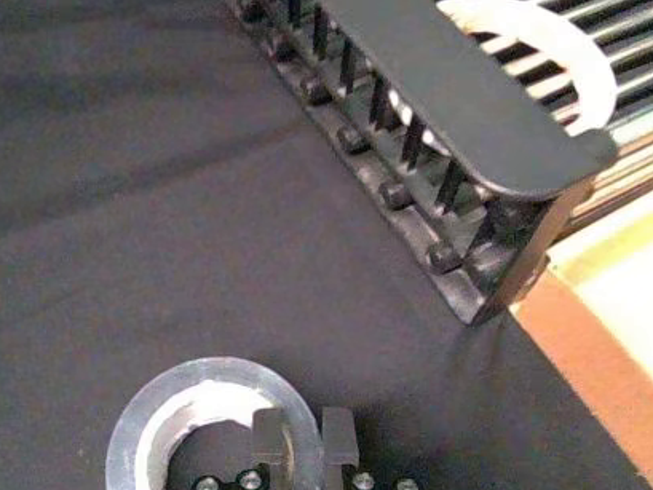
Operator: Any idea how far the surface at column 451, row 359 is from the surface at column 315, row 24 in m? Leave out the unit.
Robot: 0.144
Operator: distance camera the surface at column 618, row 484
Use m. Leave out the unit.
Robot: 0.202
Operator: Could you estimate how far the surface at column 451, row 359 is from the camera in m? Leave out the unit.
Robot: 0.222
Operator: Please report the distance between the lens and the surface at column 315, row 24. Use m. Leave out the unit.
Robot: 0.259
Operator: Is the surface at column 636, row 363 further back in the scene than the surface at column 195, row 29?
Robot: No
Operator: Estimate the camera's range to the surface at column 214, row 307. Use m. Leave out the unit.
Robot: 0.228
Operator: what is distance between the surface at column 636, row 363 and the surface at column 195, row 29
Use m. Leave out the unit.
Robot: 0.243
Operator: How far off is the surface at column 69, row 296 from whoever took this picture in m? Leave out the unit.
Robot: 0.227
